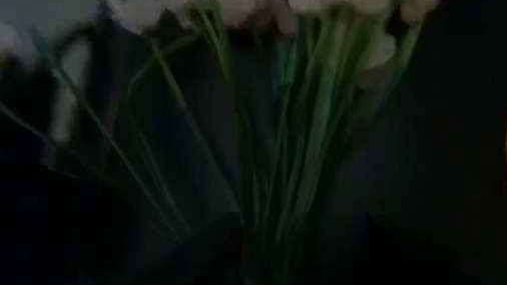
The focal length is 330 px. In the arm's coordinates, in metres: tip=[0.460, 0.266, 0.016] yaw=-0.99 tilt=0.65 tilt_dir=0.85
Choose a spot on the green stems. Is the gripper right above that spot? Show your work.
Green stems: at (265, 278)
Going straight down, the gripper lands at: (309, 226)
Error right in the picture ≈ -0.017 m
Error up in the picture ≈ -0.018 m
Picture right, in the arm's axes = (cos(yaw), sin(yaw)) = (cos(-0.99), sin(-0.99)) = (0.549, -0.836)
Picture up, in the arm's axes = (-sin(yaw), cos(yaw)) = (0.836, 0.549)
Move = error right × picture right + error up × picture up = -0.017 × (0.549, -0.836) + (-0.018) × (0.836, 0.549) = (-0.024, 0.004) m
New position = tip + move = (0.460, 0.266) + (-0.024, 0.004) = (0.436, 0.270) m
Distance to move = √((-0.024)² + 0.004²) = 0.024 m
Lined up (within 0.02 m)? 0.024 ≥ 0.02, so no
